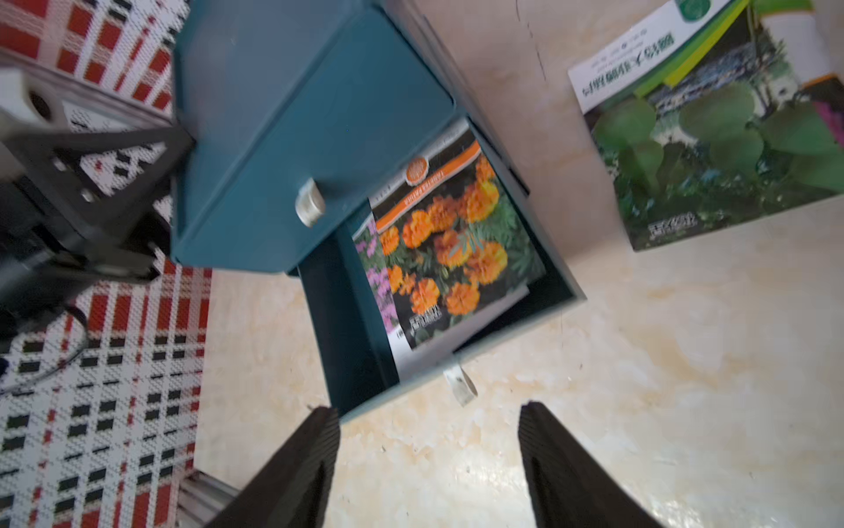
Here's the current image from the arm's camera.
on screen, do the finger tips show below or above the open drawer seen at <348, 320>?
Below.

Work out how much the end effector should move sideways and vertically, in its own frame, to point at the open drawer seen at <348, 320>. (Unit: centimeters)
Left: 6.7 cm / down: 7.1 cm.

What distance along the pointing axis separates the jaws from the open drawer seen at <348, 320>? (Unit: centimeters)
14.8 cm.

